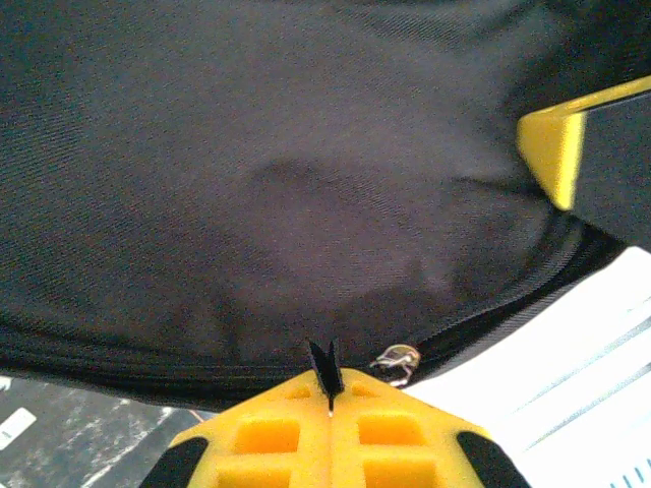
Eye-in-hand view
What depth would a depth sensor at the camera report for point 65,331? Use m. Round it.
Answer: Around 0.15 metres.
Point 595,167 or point 357,189, farther from camera?
Answer: Point 357,189 is farther.
Would you say point 110,109 lies more than 0.09 metres from where the camera is? (yes/no)
Answer: Yes
Give the depth of point 431,94 relative to the camera. Use m. Round it.
Answer: It's 0.15 metres away.
Range to point 166,262? Use m. Round it.
Answer: Looks like 0.15 metres.
How far away from the viewer does point 165,155 sit? Use m. Round it.
Answer: The depth is 0.14 metres.
